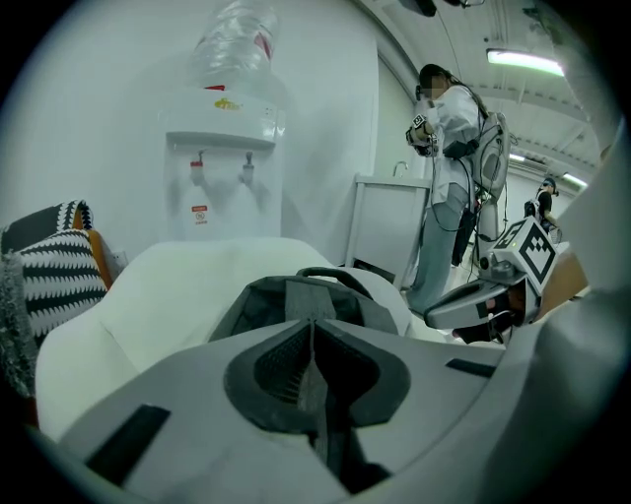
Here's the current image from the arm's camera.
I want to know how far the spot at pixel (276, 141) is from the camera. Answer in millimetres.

316 mm

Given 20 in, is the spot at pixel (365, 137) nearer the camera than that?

no

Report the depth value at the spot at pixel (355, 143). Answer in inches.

34 in

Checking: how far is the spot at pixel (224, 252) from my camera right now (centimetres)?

24 cm

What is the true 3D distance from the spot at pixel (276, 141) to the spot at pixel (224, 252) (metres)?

0.29 m

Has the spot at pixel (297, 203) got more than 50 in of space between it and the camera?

no

